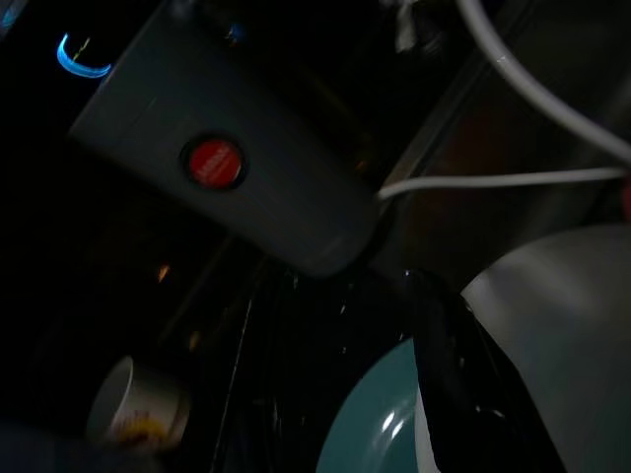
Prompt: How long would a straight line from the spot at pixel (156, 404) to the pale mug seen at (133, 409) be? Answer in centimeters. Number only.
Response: 2.2

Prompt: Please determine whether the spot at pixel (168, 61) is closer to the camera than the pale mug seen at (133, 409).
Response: Yes

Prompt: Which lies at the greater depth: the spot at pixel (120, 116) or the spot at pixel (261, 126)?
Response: spot at pixel (261, 126)

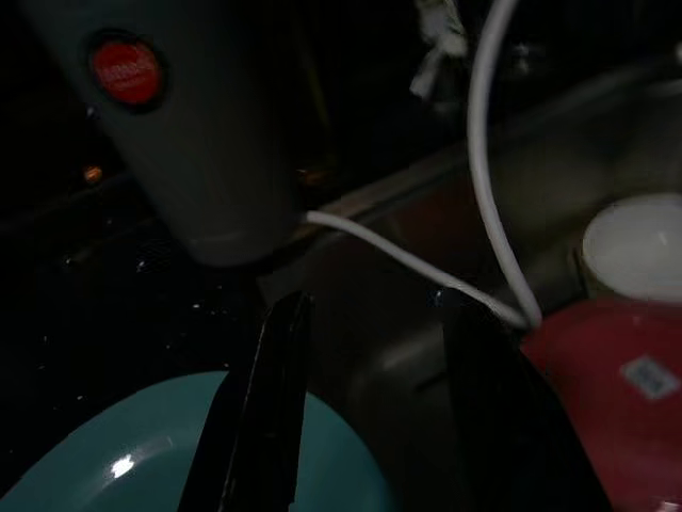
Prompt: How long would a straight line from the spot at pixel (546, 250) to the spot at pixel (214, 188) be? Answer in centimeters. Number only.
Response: 38.0

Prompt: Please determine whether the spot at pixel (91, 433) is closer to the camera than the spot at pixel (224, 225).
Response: Yes

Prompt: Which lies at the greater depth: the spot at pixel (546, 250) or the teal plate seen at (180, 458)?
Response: spot at pixel (546, 250)

